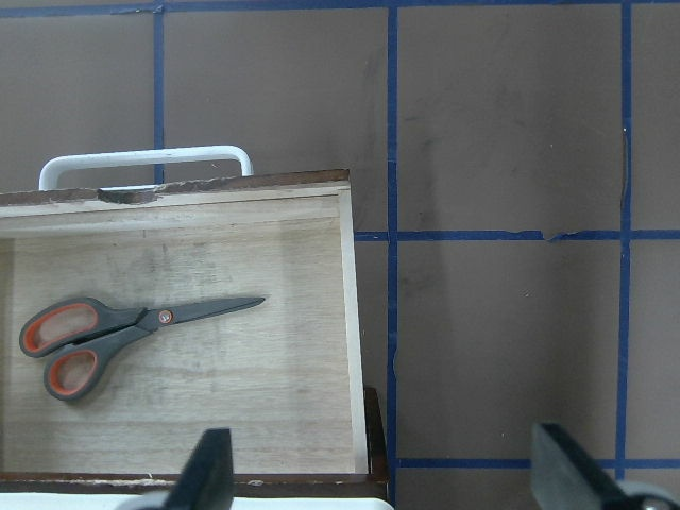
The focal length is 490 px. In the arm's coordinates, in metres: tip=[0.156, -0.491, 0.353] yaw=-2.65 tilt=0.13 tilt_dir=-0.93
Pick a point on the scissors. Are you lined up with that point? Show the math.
Scissors: at (81, 329)
Going straight down, the gripper lands at: (364, 322)
Offset right in the picture ≈ -0.228 m
Offset up in the picture ≈ 0.011 m
Picture right, in the arm's axes = (cos(yaw), sin(yaw)) = (cos(-2.65), sin(-2.65)) = (-0.882, -0.472)
Picture up, in the arm's axes = (-sin(yaw), cos(yaw)) = (0.472, -0.882)
Move = offset right · picture right + offset up · picture up = -0.228 · (-0.882, -0.472) + 0.011 · (0.472, -0.882) = (0.206, 0.098) m
Target = tip + move = (0.156, -0.491) + (0.206, 0.098) = (0.362, -0.393) m
Length of the move = √(0.206² + 0.098²) = 0.228 m
Lined up (within 0.02 m)? 0.228 ≥ 0.02, so no
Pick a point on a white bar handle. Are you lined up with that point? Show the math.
White bar handle: at (65, 164)
Going straight down, the gripper lands at: (364, 322)
Offset right in the picture ≈ -0.230 m
Offset up in the picture ≈ 0.141 m
Picture right, in the arm's axes = (cos(yaw), sin(yaw)) = (cos(-2.65), sin(-2.65)) = (-0.882, -0.472)
Picture up, in the arm's axes = (-sin(yaw), cos(yaw)) = (0.472, -0.882)
Move = offset right · picture right + offset up · picture up = -0.230 · (-0.882, -0.472) + 0.141 · (0.472, -0.882) = (0.269, -0.016) m
Target = tip + move = (0.156, -0.491) + (0.269, -0.016) = (0.425, -0.507) m
Length of the move = √(0.269² + (-0.016)²) = 0.269 m
Lined up (within 0.02 m)? 0.269 ≥ 0.02, so no
